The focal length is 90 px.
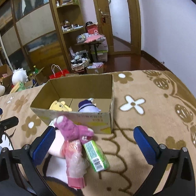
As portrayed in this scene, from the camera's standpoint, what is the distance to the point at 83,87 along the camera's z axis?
329 millimetres

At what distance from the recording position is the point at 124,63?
158.3cm

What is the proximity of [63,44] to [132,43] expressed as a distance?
1458 mm

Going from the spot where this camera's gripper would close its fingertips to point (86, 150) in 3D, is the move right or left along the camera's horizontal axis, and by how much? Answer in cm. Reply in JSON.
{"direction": "left", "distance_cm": 2.3}

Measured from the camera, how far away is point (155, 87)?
0.354 meters

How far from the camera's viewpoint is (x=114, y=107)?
0.323 meters

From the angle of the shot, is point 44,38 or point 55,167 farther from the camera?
point 44,38

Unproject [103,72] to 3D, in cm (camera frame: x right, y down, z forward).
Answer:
(7.9, -36.3, 128.9)

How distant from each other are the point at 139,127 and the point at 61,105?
0.272 meters

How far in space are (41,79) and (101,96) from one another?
116.2 cm

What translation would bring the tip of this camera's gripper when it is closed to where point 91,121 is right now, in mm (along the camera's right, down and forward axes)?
(-11, 16, 83)

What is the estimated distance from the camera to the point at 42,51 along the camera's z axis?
1.182 metres

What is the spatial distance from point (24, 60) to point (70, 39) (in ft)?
3.134

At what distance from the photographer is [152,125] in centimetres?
24.2

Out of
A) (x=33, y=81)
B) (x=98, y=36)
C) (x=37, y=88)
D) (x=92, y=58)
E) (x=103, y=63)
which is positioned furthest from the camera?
(x=92, y=58)

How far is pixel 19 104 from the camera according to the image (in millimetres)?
420

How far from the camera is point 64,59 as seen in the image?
4.315ft

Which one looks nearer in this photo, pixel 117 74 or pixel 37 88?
pixel 117 74

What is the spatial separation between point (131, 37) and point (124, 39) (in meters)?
0.187

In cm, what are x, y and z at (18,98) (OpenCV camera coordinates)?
(-54.5, -0.1, 47.0)

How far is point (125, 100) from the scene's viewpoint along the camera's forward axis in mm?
331

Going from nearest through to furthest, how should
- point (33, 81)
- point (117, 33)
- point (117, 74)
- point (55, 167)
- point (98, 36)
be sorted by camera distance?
point (55, 167) < point (117, 74) < point (33, 81) < point (98, 36) < point (117, 33)

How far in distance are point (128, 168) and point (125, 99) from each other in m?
0.239

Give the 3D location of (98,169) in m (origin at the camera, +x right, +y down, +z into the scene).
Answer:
(0.004, 0.147, 0.150)

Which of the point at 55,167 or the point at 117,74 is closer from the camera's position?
the point at 55,167

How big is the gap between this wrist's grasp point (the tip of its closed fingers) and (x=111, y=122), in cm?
8.5

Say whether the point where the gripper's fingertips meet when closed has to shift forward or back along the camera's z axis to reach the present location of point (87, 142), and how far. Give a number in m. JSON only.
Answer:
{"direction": "forward", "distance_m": 0.069}
